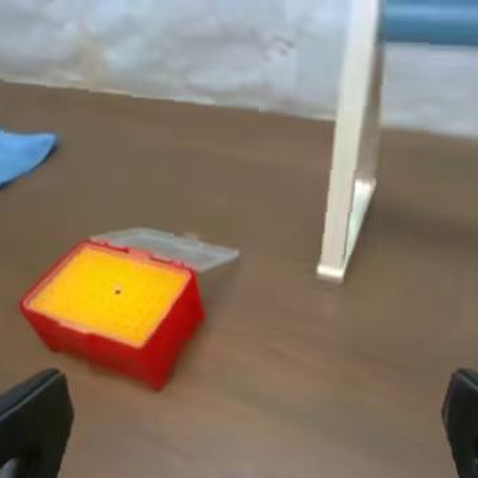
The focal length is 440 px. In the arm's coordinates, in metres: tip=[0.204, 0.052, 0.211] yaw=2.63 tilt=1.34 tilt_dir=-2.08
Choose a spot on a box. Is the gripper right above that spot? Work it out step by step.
Box: at (114, 308)
Going straight down, the gripper lands: below the image
Offset right in the image ≈ -0.118 m
Offset up in the image ≈ 0.170 m
Image right, in the arm's axes = (cos(yaw), sin(yaw)) = (cos(2.63), sin(2.63)) = (-0.872, 0.490)
Image up, in the arm's axes = (-sin(yaw), cos(yaw)) = (-0.490, -0.872)
Move = offset right · image right + offset up · image up = -0.118 · (-0.872, 0.490) + 0.170 · (-0.490, -0.872) = (0.020, -0.206) m
New position = tip + move = (0.204, 0.052) + (0.020, -0.206) = (0.224, -0.154) m
Distance to move = √(0.020² + (-0.206)²) = 0.207 m
Lined up (within 0.02 m)? 0.207 ≥ 0.02, so no
